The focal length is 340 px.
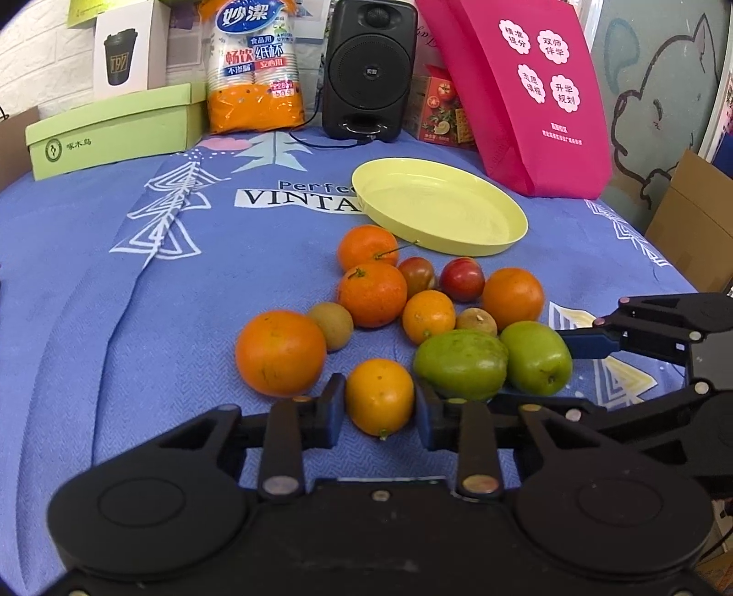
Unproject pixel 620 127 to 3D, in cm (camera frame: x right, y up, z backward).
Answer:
(67.7, 49.5, -68.8)

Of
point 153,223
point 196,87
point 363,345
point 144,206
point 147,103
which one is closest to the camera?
point 363,345

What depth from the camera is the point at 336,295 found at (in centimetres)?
21.9

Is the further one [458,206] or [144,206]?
[458,206]

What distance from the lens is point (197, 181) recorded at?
0.308 meters

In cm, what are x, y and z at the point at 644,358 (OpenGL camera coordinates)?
(21.0, -4.4, -20.8)

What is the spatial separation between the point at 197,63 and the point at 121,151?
8.41 inches

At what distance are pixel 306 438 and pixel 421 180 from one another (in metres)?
0.357

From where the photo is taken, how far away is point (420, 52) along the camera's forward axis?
49.6 cm

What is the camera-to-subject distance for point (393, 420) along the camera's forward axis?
0.457 ft

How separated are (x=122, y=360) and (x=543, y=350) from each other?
226 mm

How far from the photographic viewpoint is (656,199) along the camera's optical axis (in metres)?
0.927

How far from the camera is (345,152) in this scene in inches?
16.67

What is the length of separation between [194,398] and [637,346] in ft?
0.771

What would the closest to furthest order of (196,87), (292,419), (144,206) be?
1. (292,419)
2. (144,206)
3. (196,87)

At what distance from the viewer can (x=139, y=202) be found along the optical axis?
10.26 inches

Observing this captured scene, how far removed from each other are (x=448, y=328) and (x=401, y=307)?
30 mm

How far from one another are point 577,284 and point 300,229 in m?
0.251

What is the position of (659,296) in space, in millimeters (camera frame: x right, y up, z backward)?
(171, 4, -157)

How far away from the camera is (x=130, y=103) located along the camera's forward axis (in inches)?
11.52

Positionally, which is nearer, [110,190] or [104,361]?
[104,361]

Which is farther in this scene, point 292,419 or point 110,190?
point 110,190

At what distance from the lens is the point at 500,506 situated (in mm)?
52
